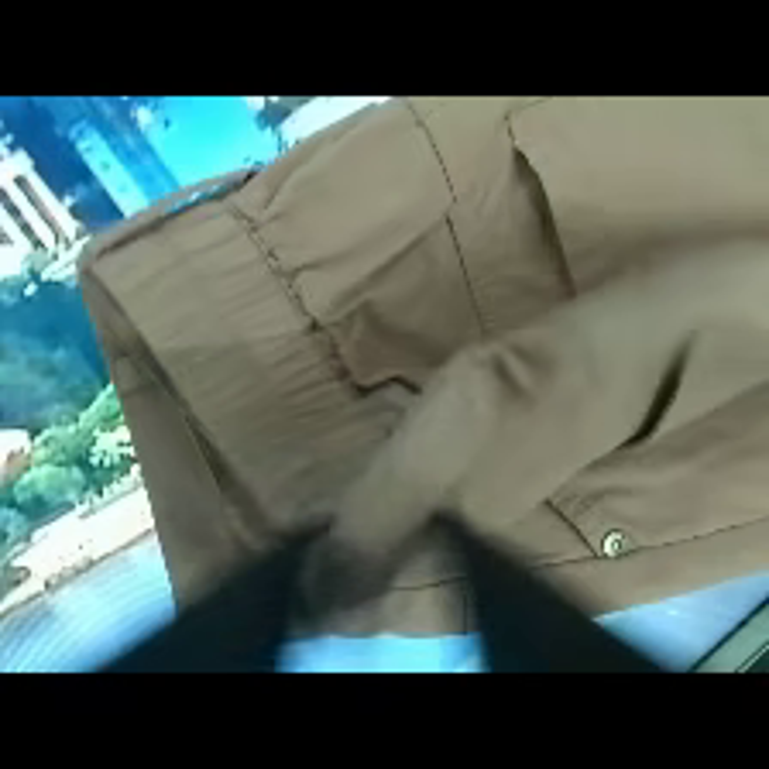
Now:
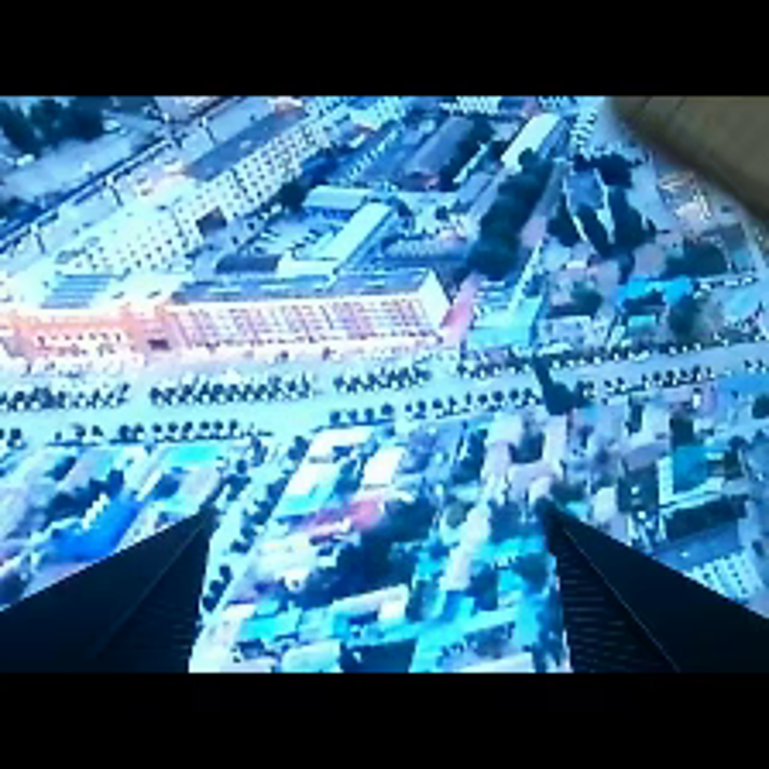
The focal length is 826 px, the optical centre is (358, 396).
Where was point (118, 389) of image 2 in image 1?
out of view
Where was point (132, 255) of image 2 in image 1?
out of view
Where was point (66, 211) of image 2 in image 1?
out of view
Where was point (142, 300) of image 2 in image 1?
out of view
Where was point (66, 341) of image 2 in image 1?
out of view
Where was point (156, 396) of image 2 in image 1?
out of view
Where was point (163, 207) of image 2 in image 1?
out of view
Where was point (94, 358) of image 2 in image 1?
out of view
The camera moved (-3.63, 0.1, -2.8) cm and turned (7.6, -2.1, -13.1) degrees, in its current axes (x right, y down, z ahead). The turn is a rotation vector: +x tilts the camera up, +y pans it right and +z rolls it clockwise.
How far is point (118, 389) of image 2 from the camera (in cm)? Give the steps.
Same point in image 1: out of view, so can't triangulate
Estimated depth ≈ 27.2 cm
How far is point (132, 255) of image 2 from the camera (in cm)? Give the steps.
Same point in image 1: out of view, so can't triangulate
Estimated depth ≈ 28.5 cm
